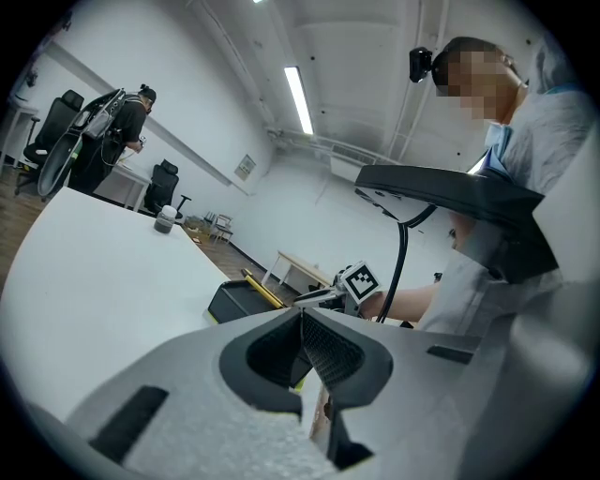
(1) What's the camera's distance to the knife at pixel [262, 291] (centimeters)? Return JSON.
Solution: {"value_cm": 33.8}
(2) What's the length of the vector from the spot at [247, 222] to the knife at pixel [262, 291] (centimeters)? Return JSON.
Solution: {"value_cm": 353.3}
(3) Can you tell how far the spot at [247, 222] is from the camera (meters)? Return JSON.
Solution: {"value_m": 3.585}
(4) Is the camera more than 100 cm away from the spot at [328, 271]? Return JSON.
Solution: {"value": true}
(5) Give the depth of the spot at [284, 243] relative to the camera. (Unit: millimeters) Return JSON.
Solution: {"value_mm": 3257}
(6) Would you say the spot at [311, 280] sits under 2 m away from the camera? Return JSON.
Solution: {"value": false}
